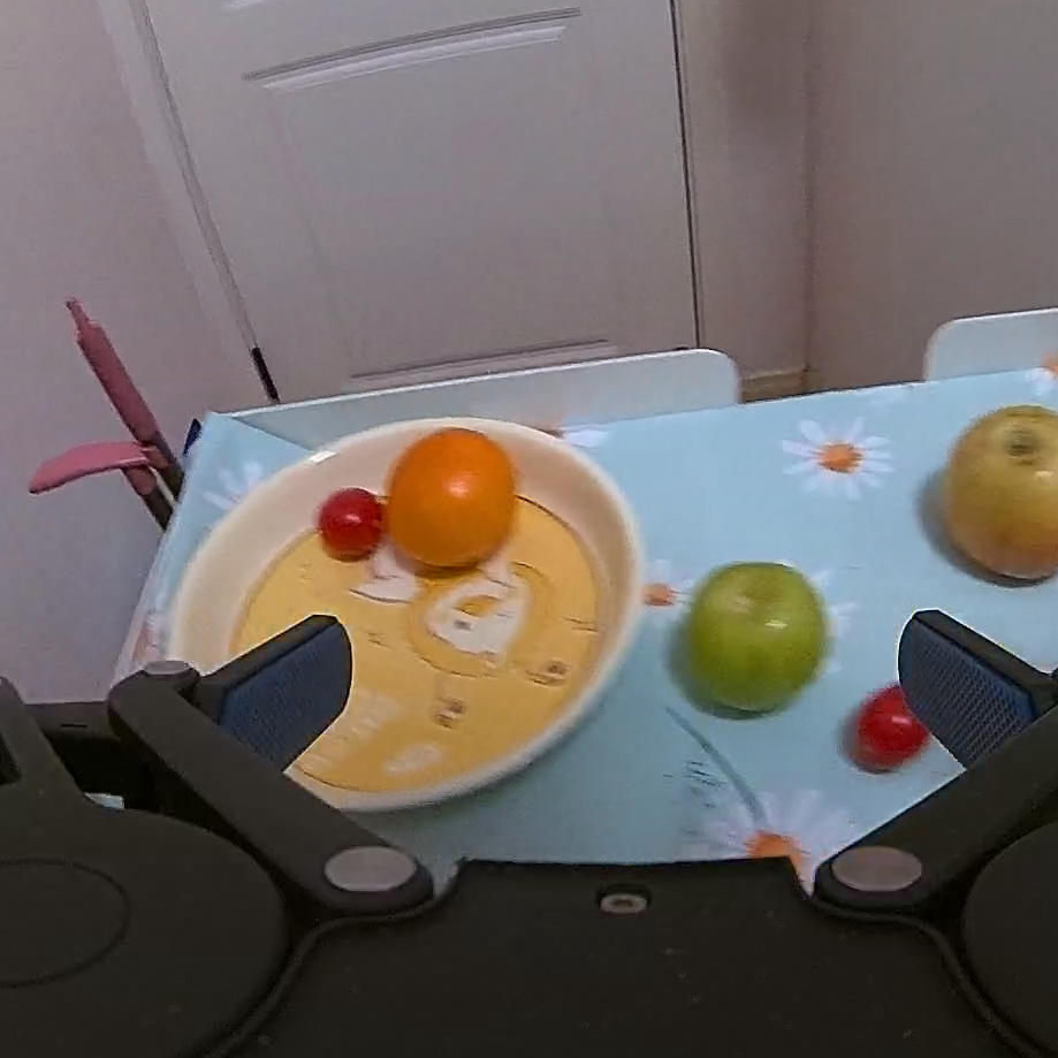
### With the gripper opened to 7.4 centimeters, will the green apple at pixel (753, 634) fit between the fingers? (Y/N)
Y

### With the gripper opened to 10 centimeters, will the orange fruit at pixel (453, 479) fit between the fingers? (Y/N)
Y

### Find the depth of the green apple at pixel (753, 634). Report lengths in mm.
286

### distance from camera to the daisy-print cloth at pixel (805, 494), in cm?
39.5

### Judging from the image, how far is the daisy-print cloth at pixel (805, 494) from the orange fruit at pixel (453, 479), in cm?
16.2

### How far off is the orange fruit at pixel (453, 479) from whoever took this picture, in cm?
34.9

